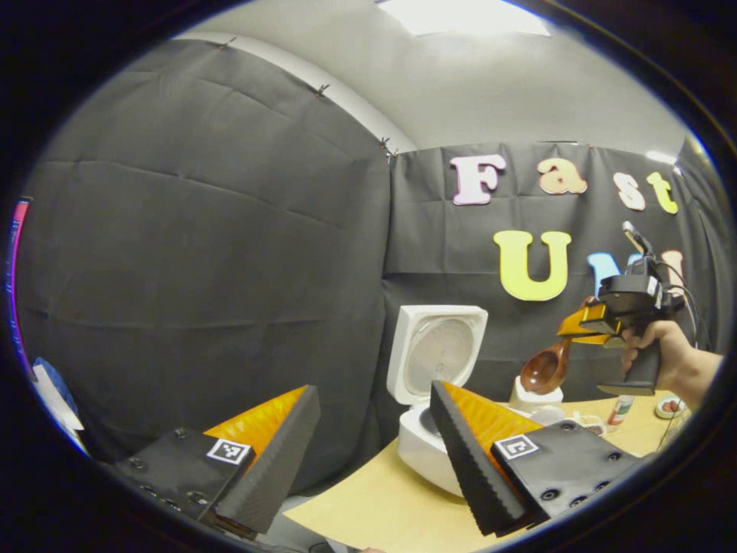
Q1. What's the depth to the surface at (220, 150) (centimetres)? Just the number.
A1. 51.2

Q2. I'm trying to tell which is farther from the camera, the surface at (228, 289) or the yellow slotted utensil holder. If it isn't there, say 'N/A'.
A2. N/A

Q3. Give the pixel coordinates of a white rice cooker. If it isn't there, say 'N/A'.
A3. (424, 449)

